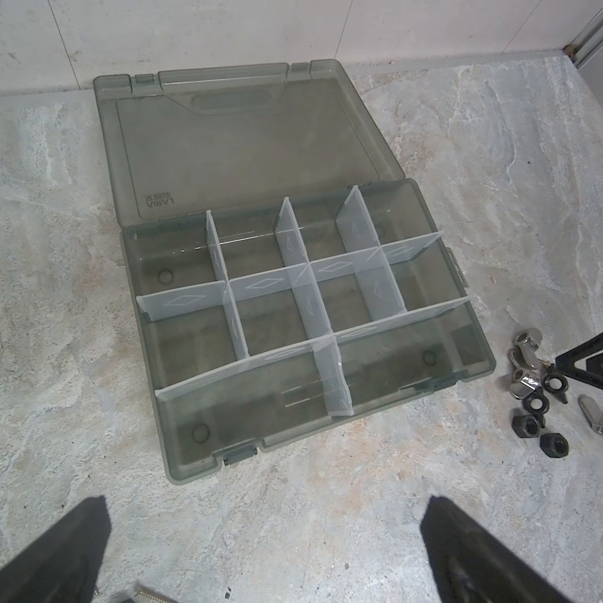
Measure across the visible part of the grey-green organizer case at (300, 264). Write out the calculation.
Real size ≈ 40.9 cm
Edges: (261, 64), (332, 426)
Apparent size = √((332 - 261)² + (426 - 64)²) = 369 px
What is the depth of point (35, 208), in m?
0.33
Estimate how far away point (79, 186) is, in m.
0.34
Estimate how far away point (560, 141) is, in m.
0.48
